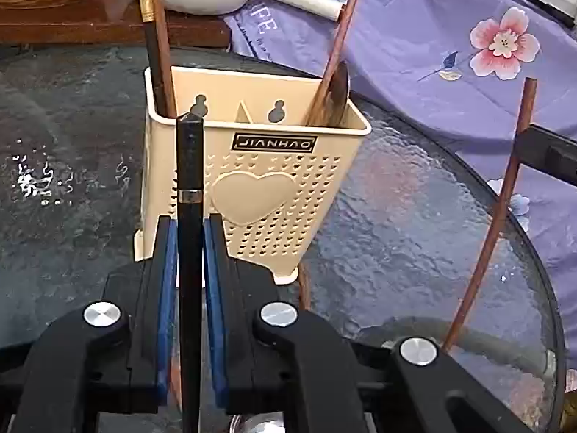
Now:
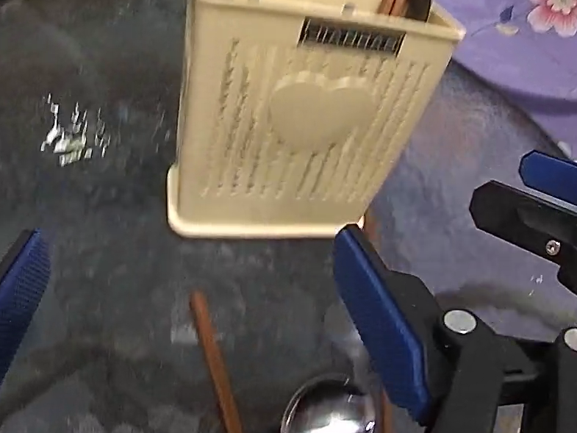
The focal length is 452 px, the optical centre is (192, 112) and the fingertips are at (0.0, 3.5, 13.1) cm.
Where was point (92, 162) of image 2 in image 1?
[70, 225]
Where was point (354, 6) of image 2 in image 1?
[283, 101]
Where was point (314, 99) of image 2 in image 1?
[247, 187]
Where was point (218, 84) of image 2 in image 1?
[170, 179]
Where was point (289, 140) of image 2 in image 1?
[229, 217]
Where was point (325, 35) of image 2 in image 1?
[253, 141]
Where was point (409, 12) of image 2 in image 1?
[329, 106]
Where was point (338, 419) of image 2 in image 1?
[271, 425]
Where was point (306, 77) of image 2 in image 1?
[239, 171]
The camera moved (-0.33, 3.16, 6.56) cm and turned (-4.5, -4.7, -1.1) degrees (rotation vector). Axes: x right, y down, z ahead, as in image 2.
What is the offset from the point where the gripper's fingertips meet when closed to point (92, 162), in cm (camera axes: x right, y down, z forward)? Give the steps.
In image 1: (70, 225)
Lens distortion: too large to triangulate
Depth by eye ≈ 32.0 cm
Right of the camera ≈ -7.2 cm
Down from the camera ≈ 3.7 cm
From the fingertips = (right, down, depth) - fingertips = (-7.2, 3.7, 32.0) - (0.0, 3.5, 13.1) = (-7.2, 0.2, 18.9) cm
If I closed now, would that point be between the fingertips? no
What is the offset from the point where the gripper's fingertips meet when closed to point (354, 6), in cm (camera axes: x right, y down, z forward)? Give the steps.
In image 1: (283, 101)
Lens distortion: too large to triangulate
Depth by eye ≈ 25.7 cm
Right of the camera ≈ 9.9 cm
Down from the camera ≈ -6.4 cm
From the fingertips = (right, down, depth) - fingertips = (9.9, -6.4, 25.7) - (0.0, 3.5, 13.1) = (9.9, -9.9, 12.6) cm
If I closed now, would that point be between the fingertips? no
